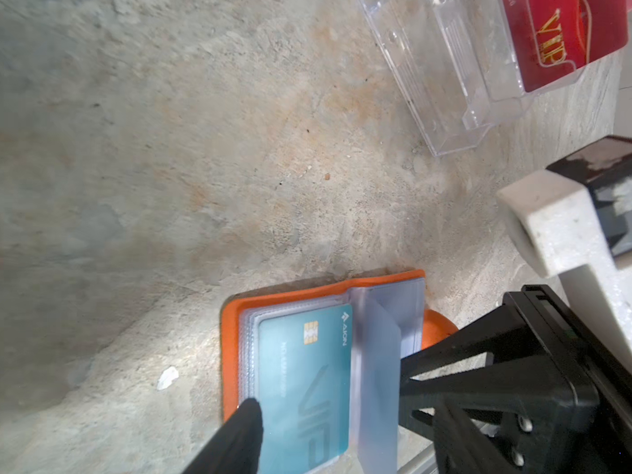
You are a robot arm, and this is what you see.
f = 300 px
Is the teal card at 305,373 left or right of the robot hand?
left
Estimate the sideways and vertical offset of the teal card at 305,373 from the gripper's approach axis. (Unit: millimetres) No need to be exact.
left by 21 mm / down by 40 mm
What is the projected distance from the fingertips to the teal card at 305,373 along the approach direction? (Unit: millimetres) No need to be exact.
51 mm
